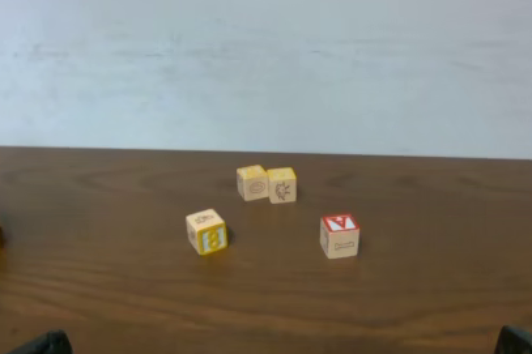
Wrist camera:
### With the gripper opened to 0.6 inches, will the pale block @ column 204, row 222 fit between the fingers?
no

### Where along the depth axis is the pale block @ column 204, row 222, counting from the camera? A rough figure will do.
about 16 inches

